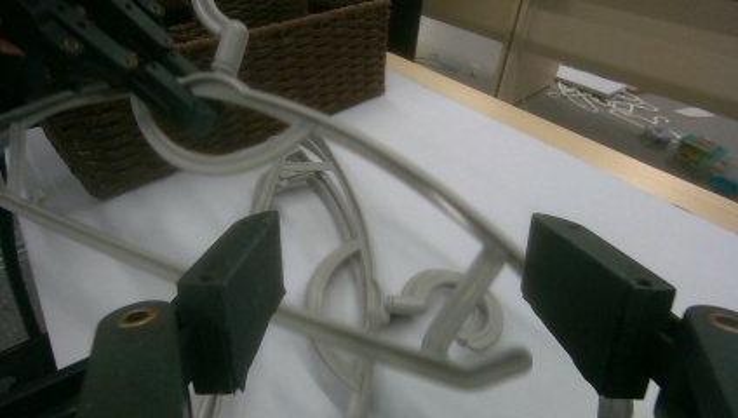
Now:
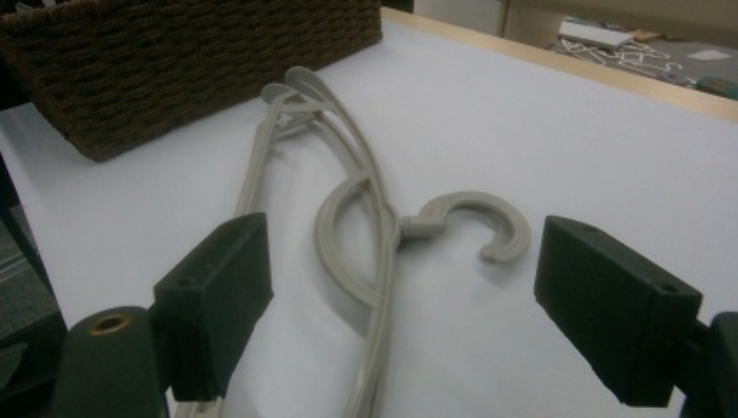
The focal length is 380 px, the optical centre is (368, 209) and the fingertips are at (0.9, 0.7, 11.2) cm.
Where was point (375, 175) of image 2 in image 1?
[365, 246]
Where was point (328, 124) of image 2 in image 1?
[326, 185]
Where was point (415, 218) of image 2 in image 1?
[398, 298]
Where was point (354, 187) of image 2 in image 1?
[346, 255]
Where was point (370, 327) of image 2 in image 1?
[349, 406]
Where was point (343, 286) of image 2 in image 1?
[328, 361]
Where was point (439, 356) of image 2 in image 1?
out of view
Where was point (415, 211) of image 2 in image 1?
[399, 289]
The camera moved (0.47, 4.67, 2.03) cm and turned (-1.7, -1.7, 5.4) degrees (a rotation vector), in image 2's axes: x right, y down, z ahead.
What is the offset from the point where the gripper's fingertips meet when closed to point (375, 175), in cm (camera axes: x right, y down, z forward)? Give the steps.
In image 1: (365, 246)
Lens distortion: small
Without the rotation = (365, 246) rotated by (1.7, 1.7, -5.4) degrees = (379, 234)
Parallax in y = 234 - 175 = 59 px
Pixels from centre = 234 - 209 = 25 px
Depth = (focal length * move down - pixels from centre * move ahead) / parallax = (380 * 4.67 - 25 * 2.03) / 59 = (1774.6 - 50.75) / 59 = 1723.85 / 59 = 29.2 cm
Right of the camera = (x - centre x) * depth / focal length = (375 - 368) * 29.2 / 380 = 0.5 cm
Down from the camera = (y - centre y) * depth / focal length = (175 - 209) * 29.2 / 380 = -2.6 cm
Offset = (right, down, depth) - fingertips = (0.5, -2.6, 29.2) - (0.9, 0.7, 11.2) = (-0.4, -3.3, 18.0) cm
If I closed now, would that point be between the fingertips? no
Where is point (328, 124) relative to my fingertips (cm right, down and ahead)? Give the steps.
In image 1: (326, 185)
Lens distortion: small
Without the rotation = (326, 185) rotated by (1.7, 1.7, -5.4) degrees = (335, 177)
Parallax in y = 177 - 124 = 53 px
Pixels from centre = 177 - 209 = -32 px
Depth = (focal length * move down - pixels from centre * move ahead) / parallax = (380 * 4.67 - (-32) * 2.03) / 53 = (1774.6 - (-64.96)) / 53 = 1839.56 / 53 = 34.7 cm
Right of the camera = (x - centre x) * depth / focal length = (328 - 368) * 34.7 / 380 = -3.7 cm
Down from the camera = (y - centre y) * depth / focal length = (124 - 209) * 34.7 / 380 = -7.8 cm
Offset = (right, down, depth) - fingertips = (-3.7, -7.8, 34.7) - (0.9, 0.7, 11.2) = (-4.6, -8.5, 23.5) cm
If I closed now, would that point be between the fingertips? no
